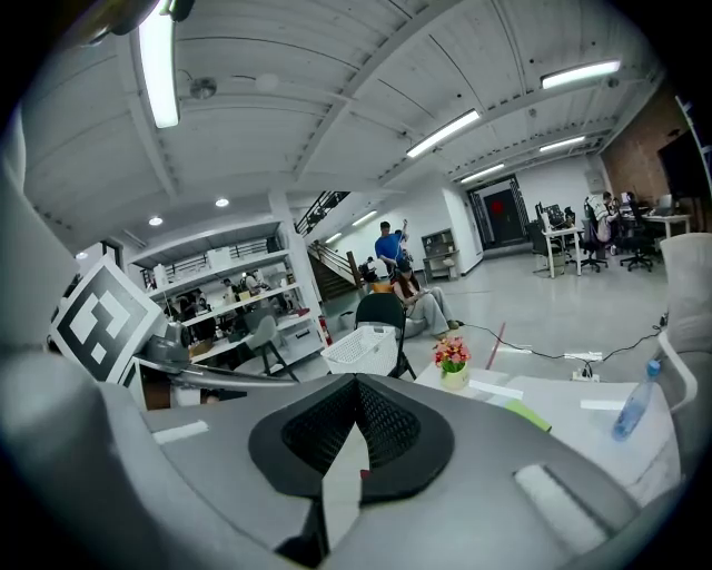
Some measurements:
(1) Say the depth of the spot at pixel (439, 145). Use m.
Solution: 2.173 meters
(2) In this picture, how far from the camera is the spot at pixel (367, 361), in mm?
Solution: 718 millimeters
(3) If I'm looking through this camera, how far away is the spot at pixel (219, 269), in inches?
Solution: 59.5 inches
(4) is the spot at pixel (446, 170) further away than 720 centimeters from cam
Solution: no
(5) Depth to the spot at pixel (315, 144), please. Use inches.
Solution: 69.6 inches
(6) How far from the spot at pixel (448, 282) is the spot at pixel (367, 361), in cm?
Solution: 382.8 centimeters
